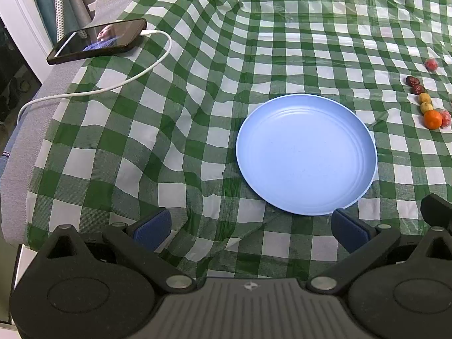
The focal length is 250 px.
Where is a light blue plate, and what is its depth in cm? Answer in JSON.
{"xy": [306, 154], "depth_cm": 34.9}
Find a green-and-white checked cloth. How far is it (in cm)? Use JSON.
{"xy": [264, 14], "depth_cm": 55.9}
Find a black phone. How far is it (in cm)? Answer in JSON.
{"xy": [115, 37], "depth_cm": 27.4}
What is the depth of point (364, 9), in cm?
50.8
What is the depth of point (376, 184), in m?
0.318
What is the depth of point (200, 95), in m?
0.372
